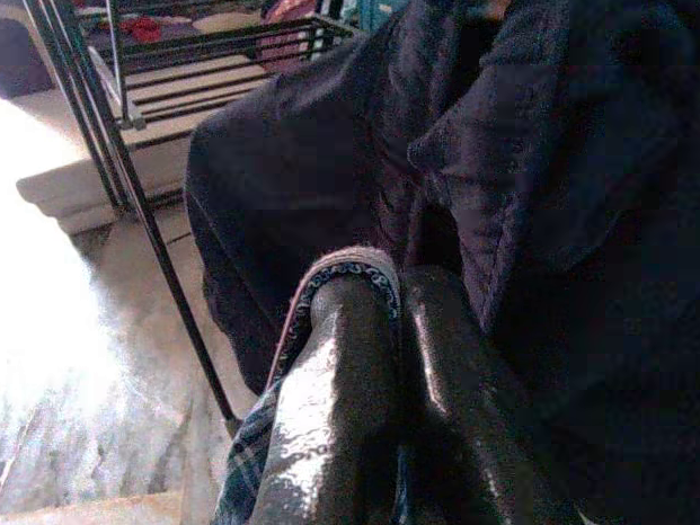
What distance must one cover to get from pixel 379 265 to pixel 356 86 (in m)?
0.130

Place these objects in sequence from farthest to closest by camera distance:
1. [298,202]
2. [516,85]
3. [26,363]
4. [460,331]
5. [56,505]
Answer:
1. [26,363]
2. [56,505]
3. [298,202]
4. [516,85]
5. [460,331]

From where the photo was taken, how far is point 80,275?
3.468ft

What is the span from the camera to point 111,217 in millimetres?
1175

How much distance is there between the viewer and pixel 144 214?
23.99 inches

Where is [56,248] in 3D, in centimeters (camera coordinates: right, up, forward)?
(-71.5, 3.4, 112.2)

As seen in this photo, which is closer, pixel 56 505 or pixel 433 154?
pixel 433 154

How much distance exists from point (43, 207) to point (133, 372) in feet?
1.648

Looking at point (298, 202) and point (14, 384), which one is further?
point (14, 384)

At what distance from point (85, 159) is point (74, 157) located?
32 mm

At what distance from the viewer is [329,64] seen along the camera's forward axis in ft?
0.640

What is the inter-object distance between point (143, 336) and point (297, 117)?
856 millimetres

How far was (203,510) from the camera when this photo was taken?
70.0 centimetres

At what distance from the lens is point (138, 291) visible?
1.023 metres

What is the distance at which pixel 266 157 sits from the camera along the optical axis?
231 mm

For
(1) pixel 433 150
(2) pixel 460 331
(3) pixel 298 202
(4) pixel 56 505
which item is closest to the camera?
(2) pixel 460 331

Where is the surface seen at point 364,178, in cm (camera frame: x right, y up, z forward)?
(0.7, 3.8, 21.1)

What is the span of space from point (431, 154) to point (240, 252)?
5.88 inches

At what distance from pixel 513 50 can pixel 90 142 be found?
1033mm

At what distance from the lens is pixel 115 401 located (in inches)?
32.67

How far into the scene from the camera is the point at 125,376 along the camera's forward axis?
2.840ft

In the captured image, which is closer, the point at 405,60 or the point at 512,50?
the point at 512,50

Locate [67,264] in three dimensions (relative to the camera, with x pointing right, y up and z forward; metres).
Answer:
(-0.668, -0.004, 1.084)
